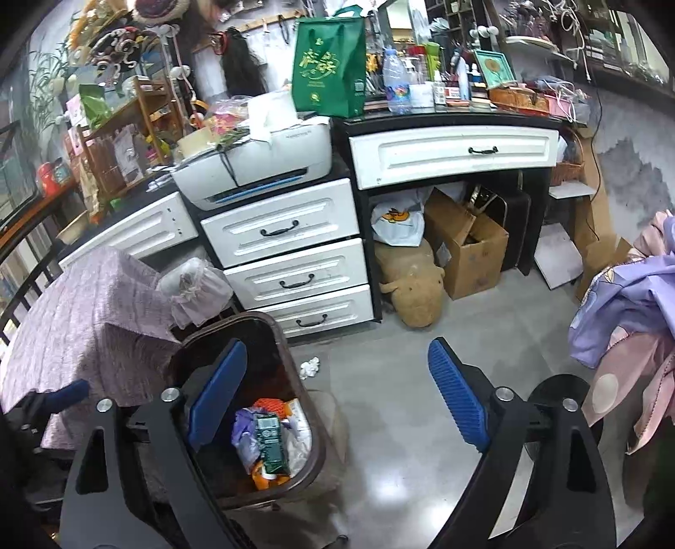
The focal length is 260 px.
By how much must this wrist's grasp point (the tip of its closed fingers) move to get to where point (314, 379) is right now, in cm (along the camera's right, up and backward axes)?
(-8.6, -33.5, -73.5)

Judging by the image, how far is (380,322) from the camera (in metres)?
0.986

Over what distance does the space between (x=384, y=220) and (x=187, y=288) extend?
71.6 cm

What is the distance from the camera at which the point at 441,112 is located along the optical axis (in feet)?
1.796

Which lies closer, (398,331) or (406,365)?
(406,365)

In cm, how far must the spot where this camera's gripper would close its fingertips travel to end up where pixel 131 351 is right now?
32.1

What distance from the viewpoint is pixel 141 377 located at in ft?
0.873

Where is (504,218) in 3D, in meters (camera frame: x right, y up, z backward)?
(0.657, 0.222, -0.864)

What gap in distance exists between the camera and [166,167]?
2.046 feet

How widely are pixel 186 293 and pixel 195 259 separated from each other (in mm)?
115

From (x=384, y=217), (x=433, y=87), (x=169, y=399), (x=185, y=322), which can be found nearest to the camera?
(x=169, y=399)

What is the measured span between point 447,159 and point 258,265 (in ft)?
2.038

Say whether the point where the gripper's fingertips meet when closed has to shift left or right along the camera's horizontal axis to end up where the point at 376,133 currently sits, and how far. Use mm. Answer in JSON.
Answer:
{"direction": "right", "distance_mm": 90}

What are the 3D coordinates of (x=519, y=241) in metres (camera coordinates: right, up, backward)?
(0.792, 0.144, -0.936)

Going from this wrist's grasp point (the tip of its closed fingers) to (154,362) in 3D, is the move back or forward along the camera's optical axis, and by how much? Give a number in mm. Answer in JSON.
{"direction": "forward", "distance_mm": 185}

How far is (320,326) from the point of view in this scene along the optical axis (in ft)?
3.022

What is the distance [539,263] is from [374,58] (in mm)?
1127

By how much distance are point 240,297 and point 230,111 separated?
59.3cm

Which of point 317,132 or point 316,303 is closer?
point 317,132

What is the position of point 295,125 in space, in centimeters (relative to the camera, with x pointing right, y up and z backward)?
(-9.7, 33.5, -51.3)

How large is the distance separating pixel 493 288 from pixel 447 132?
0.734 m

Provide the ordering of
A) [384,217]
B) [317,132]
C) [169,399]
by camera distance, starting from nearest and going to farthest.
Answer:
1. [169,399]
2. [317,132]
3. [384,217]

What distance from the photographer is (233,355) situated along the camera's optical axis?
0.095 metres

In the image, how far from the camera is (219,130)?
0.603 m

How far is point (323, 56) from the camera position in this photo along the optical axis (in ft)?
1.613

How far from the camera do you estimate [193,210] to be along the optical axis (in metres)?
0.626

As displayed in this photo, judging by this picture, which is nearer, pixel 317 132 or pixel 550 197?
pixel 317 132
